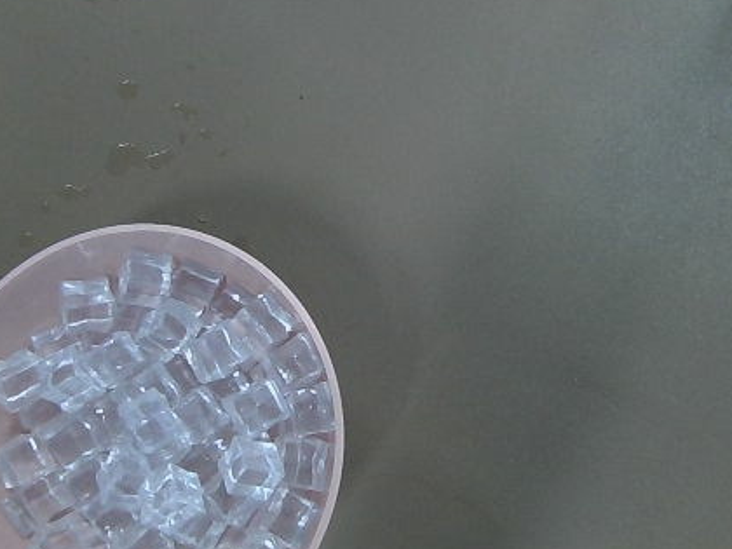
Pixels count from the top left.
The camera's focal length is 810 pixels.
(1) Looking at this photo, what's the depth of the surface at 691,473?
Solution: 41 cm
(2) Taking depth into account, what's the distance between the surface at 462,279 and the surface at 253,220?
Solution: 13 cm
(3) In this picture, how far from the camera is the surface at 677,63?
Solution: 45 cm
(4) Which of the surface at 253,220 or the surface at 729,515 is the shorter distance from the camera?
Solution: the surface at 729,515
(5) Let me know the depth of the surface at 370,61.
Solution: 48 cm
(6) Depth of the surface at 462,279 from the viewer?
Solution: 45 cm
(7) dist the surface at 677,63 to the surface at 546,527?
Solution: 27 cm
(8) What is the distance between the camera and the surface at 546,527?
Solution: 41 cm
